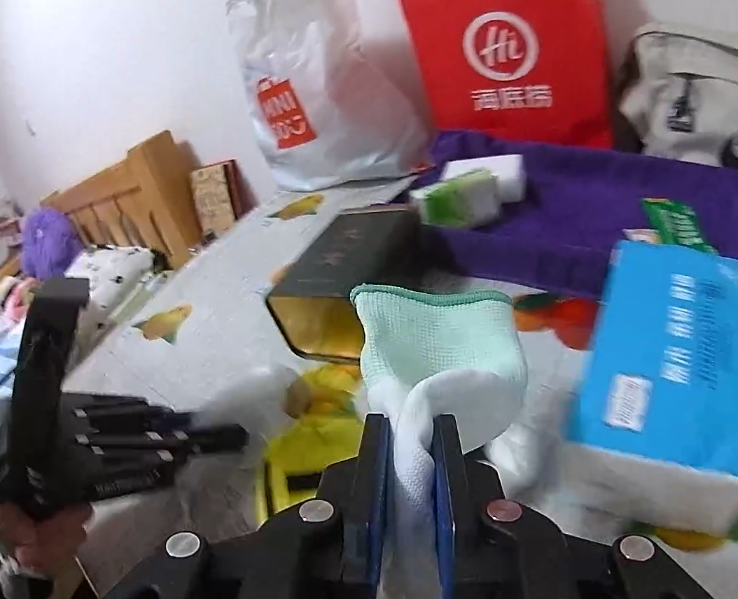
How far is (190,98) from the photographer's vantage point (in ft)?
2.889

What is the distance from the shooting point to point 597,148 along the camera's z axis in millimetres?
403

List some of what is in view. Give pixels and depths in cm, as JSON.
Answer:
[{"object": "mint-green cuff", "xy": [444, 353], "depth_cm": 15.3}]

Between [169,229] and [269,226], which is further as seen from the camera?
[169,229]

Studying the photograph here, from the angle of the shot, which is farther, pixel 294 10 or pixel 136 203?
pixel 136 203

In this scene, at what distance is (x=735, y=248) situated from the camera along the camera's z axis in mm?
238

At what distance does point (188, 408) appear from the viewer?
319mm

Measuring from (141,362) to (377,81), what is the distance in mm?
435

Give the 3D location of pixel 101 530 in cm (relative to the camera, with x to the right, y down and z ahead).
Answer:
(-20.2, 16.4, 23.7)

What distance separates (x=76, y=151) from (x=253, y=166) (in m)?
1.016

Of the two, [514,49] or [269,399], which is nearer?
[269,399]

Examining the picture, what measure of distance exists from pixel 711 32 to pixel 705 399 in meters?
0.408

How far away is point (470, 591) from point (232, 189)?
998 millimetres

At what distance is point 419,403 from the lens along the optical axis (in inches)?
4.66

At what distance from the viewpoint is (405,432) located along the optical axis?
0.370ft

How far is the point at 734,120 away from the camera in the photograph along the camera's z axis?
280 millimetres

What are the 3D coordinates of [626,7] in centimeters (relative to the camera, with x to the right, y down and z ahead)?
(31.6, -38.4, 38.5)

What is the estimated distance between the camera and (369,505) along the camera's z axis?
8.0 cm
